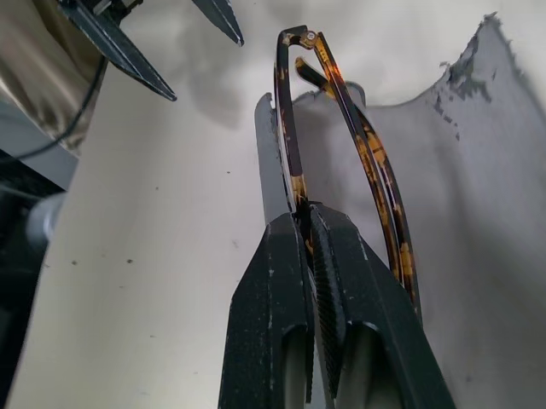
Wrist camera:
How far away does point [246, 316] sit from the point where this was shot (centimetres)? 6.1 cm
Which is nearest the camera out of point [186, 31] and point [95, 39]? Point [95, 39]
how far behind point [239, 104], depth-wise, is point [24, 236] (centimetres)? 14.0 cm
